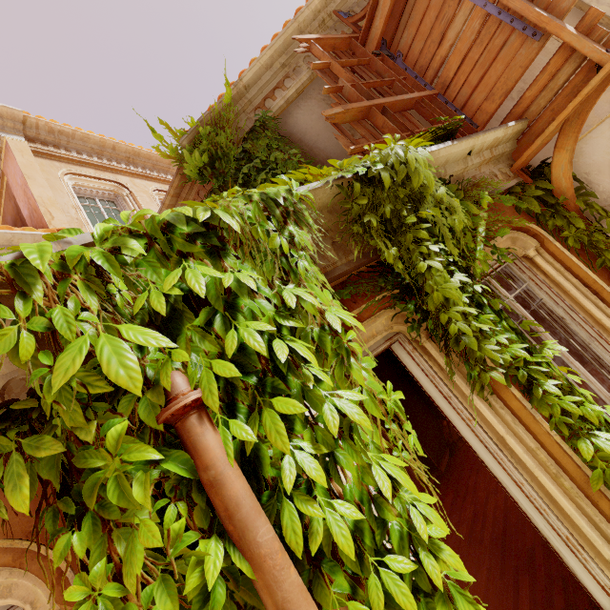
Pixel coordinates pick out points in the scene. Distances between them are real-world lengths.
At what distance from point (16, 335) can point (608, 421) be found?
13.1 feet

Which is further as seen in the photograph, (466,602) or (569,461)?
(569,461)

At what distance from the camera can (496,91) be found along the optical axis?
4027mm

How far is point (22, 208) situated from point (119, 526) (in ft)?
27.0

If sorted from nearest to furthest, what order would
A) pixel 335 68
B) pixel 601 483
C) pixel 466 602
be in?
1. pixel 466 602
2. pixel 601 483
3. pixel 335 68

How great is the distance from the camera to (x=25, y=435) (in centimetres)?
155

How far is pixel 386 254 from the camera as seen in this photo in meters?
2.43

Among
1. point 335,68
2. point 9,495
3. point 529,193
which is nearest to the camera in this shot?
point 9,495

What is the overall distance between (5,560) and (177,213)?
1.91m

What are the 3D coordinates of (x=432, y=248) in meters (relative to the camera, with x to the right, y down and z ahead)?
(1.07, -0.48, 2.58)

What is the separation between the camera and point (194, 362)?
59.6 inches

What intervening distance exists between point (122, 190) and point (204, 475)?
31.5 feet

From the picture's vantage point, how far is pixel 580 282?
3.65m

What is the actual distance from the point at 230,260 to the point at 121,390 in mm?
863

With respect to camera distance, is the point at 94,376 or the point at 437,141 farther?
the point at 437,141

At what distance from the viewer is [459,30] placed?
4.05m

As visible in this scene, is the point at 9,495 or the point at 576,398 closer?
the point at 9,495

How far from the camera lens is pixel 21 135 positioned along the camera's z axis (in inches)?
279

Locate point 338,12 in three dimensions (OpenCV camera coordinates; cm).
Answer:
(57, -488, 510)

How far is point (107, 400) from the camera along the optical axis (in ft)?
4.45

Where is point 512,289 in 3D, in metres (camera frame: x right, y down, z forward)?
(5.63, -0.43, 8.28)

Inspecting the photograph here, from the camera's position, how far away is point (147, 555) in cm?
121

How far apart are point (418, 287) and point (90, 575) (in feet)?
9.09
